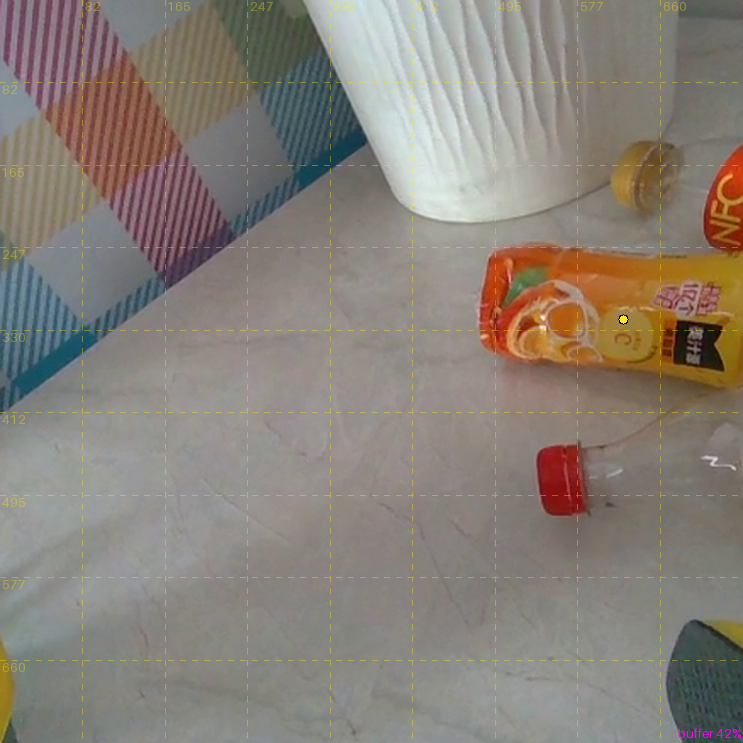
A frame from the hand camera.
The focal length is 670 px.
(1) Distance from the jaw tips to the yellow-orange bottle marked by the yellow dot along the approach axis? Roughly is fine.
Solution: About 23 centimeters.
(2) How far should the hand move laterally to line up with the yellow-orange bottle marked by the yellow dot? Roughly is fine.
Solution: 13 centimeters to the right.
